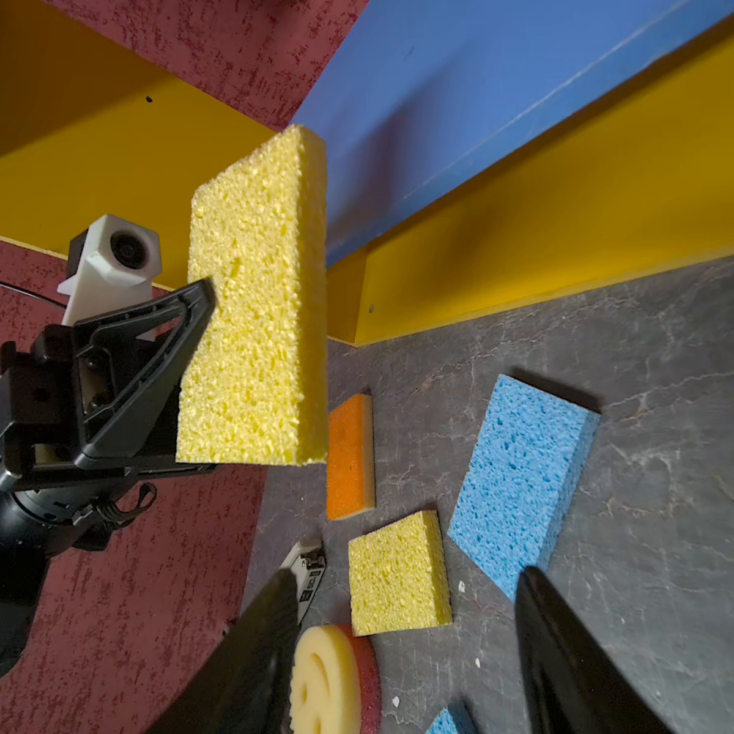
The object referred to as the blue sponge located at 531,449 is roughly 12 centimetres long.
